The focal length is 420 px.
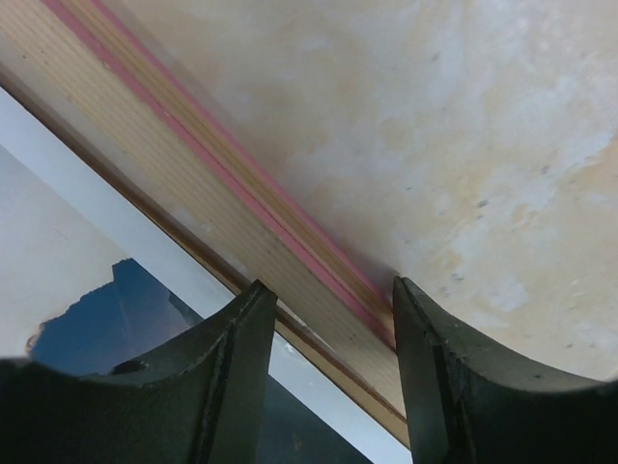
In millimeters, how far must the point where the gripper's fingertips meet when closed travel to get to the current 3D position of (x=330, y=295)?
3

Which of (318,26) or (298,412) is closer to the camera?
(318,26)

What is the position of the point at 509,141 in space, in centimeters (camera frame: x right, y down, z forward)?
(6.3, -2.8, 12.7)

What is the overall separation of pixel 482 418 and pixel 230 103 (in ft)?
0.360

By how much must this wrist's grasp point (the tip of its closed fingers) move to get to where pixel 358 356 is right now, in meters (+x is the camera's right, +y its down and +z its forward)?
(0.011, 0.028, 0.009)

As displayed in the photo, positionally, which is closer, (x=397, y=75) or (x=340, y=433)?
(x=397, y=75)

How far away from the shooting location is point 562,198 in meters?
0.132

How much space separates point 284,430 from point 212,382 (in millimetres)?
114

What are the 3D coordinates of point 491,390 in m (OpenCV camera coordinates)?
(0.025, 0.022, 0.055)

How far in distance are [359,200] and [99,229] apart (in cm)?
8.9

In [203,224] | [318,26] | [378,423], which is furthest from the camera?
[378,423]

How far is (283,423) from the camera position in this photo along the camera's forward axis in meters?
0.173

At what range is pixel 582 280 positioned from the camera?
0.466 ft

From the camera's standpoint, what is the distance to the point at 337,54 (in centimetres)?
12.3

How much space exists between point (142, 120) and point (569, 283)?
154 millimetres

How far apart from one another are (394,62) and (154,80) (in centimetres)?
7.2

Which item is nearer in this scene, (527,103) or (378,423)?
(527,103)

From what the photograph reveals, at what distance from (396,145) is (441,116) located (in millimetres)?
16

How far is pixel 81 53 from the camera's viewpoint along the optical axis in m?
0.126

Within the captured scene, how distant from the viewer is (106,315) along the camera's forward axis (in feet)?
0.523

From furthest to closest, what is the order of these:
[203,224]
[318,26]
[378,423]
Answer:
1. [378,423]
2. [203,224]
3. [318,26]

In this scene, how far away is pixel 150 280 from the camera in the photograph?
15.3cm

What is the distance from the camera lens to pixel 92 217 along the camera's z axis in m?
0.145

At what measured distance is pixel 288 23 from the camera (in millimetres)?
121

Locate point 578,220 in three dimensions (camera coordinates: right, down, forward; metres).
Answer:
(0.091, -0.004, 0.135)

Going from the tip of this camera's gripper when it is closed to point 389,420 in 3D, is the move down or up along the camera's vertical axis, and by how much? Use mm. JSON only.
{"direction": "down", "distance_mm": 58}

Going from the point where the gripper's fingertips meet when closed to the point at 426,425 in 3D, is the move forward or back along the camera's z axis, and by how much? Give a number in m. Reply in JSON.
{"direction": "back", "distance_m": 0.054}
